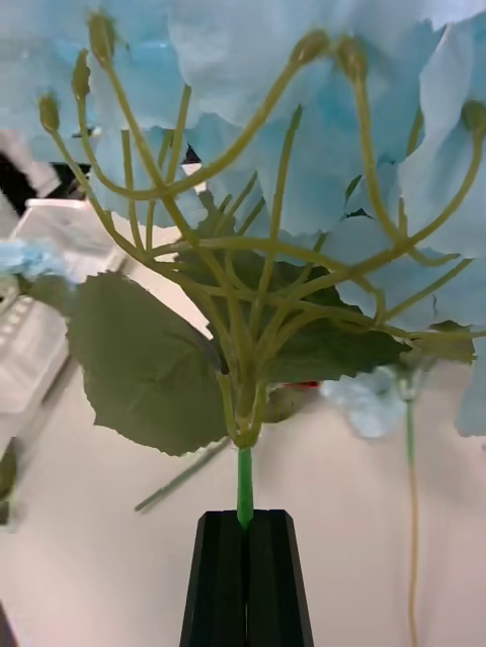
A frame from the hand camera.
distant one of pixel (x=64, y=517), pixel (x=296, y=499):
pixel (x=64, y=517)
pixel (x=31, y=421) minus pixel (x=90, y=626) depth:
246 millimeters
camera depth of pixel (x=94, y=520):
489 millimeters
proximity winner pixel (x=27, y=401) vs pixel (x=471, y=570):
pixel (x=471, y=570)
